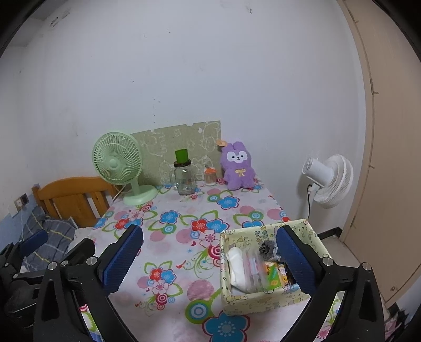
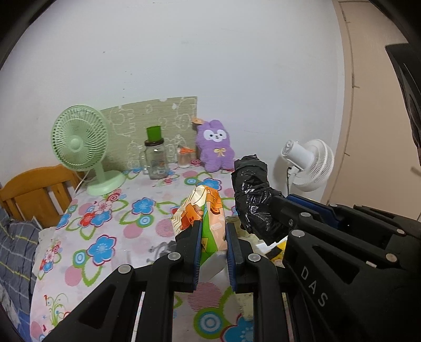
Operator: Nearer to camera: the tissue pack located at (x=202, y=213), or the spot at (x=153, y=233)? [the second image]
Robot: tissue pack located at (x=202, y=213)
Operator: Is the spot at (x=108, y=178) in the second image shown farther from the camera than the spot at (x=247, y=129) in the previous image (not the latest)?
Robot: No
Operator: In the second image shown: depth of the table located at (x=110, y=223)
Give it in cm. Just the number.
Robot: 36.6
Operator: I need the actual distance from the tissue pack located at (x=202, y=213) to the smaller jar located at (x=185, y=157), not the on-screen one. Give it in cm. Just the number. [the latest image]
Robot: 53.3
